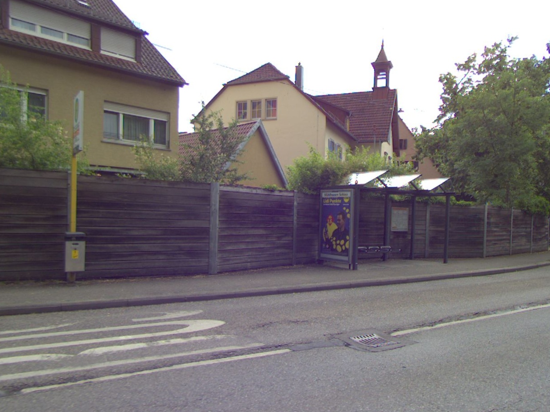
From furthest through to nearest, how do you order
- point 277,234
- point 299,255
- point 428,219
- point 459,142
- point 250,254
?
point 459,142
point 428,219
point 299,255
point 277,234
point 250,254

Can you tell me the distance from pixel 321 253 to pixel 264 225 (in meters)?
2.25

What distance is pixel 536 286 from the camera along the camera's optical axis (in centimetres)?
1090

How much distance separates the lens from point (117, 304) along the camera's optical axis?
715 centimetres

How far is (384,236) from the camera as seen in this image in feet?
52.1

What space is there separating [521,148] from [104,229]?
1778cm

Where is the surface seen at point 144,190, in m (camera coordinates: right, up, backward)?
(-2.79, 0.32, -9.47)

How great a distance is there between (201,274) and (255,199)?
2.64m

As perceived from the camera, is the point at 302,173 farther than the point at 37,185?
Yes

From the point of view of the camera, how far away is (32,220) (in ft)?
27.4

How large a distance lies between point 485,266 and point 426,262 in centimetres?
181

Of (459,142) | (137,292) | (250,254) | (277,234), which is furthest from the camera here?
(459,142)

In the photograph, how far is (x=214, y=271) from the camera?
1016cm

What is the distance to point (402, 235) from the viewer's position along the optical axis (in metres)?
16.2

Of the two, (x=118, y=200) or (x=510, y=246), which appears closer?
(x=118, y=200)

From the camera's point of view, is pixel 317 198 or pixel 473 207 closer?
pixel 317 198

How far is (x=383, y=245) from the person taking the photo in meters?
14.6

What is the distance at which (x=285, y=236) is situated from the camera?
12.5 metres

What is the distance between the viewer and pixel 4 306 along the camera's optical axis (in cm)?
634

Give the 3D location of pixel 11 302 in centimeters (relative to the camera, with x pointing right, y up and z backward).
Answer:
(-387, -137, -642)

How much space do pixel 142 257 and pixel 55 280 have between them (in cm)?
174

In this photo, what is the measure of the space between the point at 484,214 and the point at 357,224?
6438 mm

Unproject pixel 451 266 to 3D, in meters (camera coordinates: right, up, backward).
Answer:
(5.15, -1.70, -12.83)
